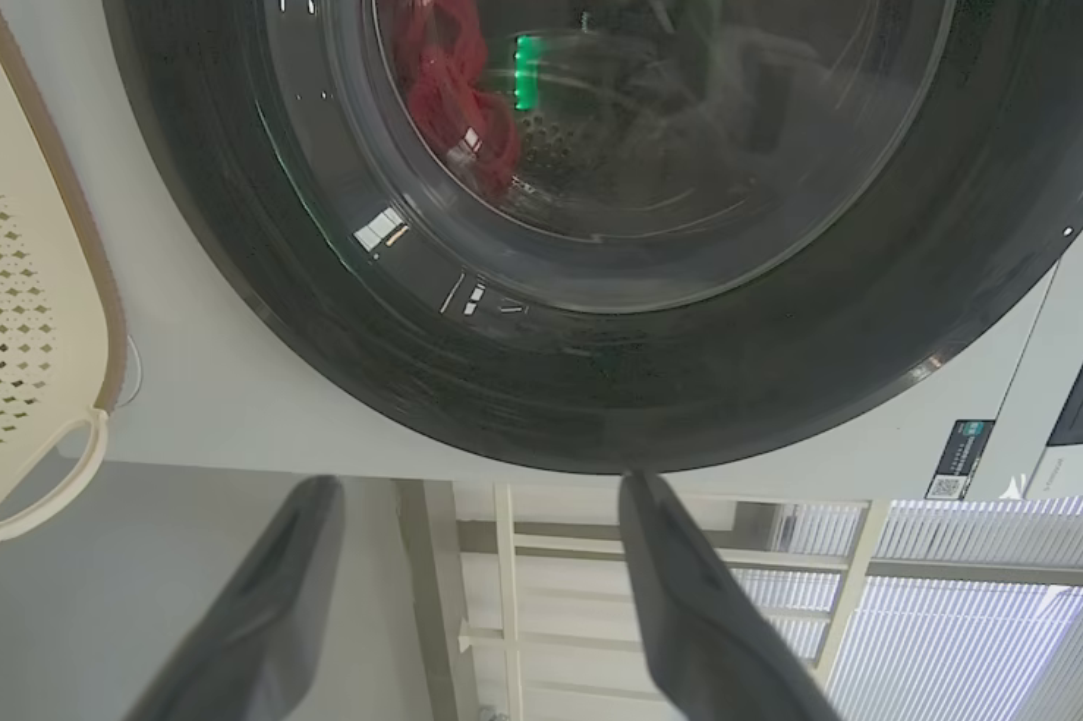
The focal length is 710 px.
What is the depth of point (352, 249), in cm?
39.1
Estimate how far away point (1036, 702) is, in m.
1.873
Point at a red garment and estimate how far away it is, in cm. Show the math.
Position in the image: (462, 116)
Edge pixels: (393, 46), (478, 22)
Span in the image = sqrt((478 - 393)^2 + (46 - 22)^2) = 88 px
Physical span: about 5.8 cm
Distance = focal length * physical span / span in the image = 710 * 5.8 / 88 = 46.8 cm
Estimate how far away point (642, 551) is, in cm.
8.8
